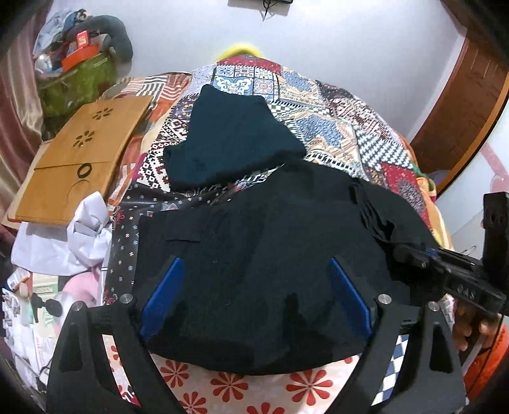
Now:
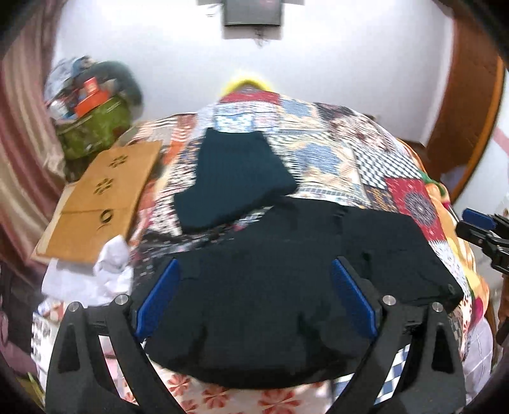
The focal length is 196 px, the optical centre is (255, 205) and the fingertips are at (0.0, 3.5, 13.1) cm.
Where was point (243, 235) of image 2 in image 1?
[248, 196]
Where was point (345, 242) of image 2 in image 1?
[358, 212]
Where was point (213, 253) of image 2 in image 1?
[215, 213]
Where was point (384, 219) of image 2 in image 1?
[389, 197]
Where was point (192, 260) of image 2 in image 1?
[189, 222]
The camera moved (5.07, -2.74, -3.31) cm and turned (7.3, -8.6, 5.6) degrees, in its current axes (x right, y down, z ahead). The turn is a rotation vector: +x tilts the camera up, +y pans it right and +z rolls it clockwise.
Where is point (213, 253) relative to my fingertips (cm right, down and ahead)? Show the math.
Match in image 1: (215, 213)
Lens distortion: small
With the camera's turn undone = (215, 213) rotated by (-7.3, 8.6, -5.6) degrees = (247, 240)
Shift in x = 247 - 213 = 34 px
Pixels from centre = 247 - 255 = -8 px
Depth = (focal length * move right - pixels from centre * move ahead) / shift = (196 * 5.07 - (-8) * (-3.31)) / 34 = (993.72 - 26.48) / 34 = 967.24 / 34 = 28.4 cm
Right of the camera: about -6.2 cm
Down from the camera: about 7.2 cm
From the fingertips = (right, down, depth) - fingertips = (-6.2, 7.2, 28.4) - (0.0, 3.5, 13.1) = (-6.2, 3.7, 15.3) cm
Between the fingers? no
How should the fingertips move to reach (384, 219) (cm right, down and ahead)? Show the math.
Match in image 1: (389, 197)
Lens distortion: too large to triangulate
Estimated depth: about 27.5 cm
Right of the camera: about 21.6 cm
Down from the camera: about 2.3 cm
From the fingertips = (right, down, depth) - fingertips = (21.6, 2.3, 27.5) - (0.0, 3.5, 13.1) = (21.6, -1.2, 14.4) cm
Between the fingers? no
